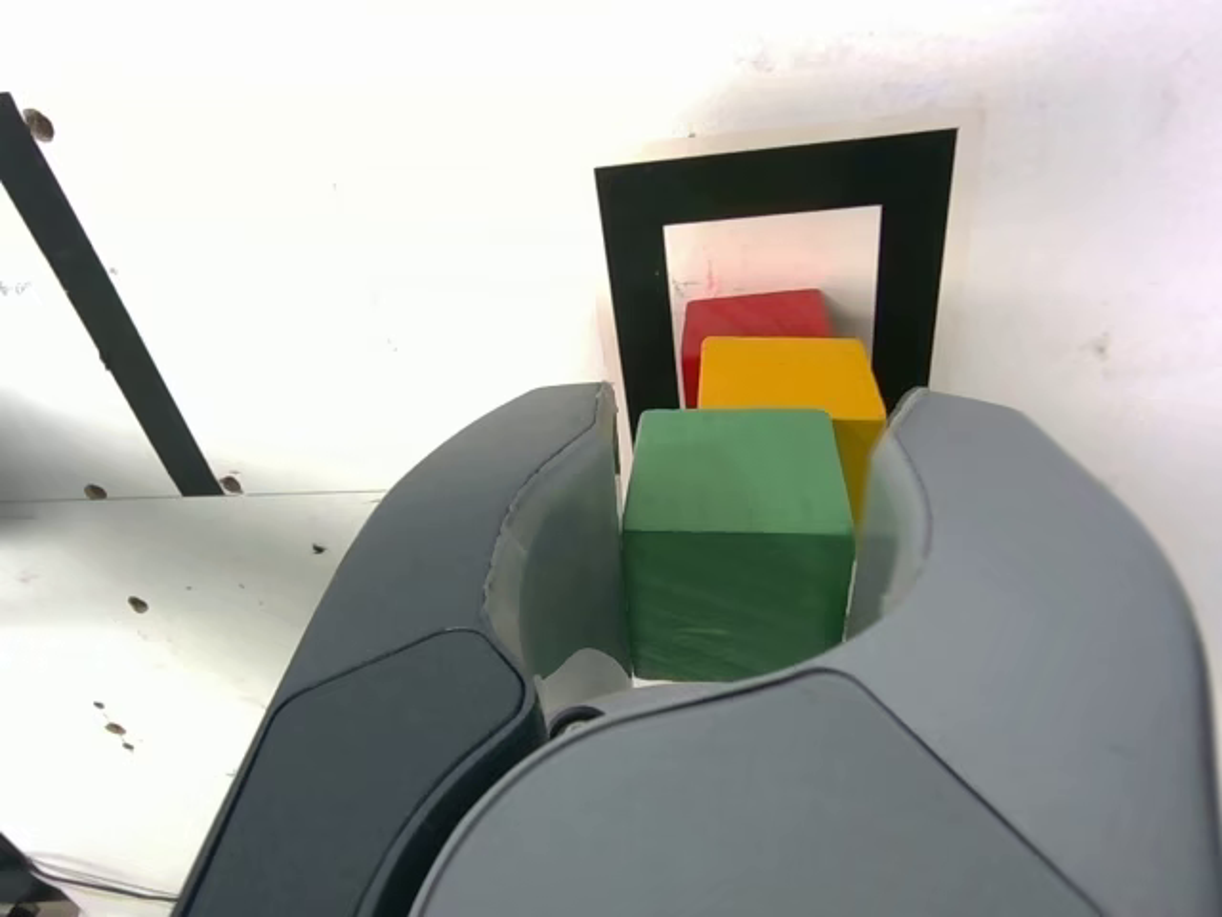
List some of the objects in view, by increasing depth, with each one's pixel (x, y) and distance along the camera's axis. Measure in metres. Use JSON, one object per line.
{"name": "yellow cube", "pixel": [835, 377], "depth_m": 0.173}
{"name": "red cube", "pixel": [789, 314], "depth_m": 0.213}

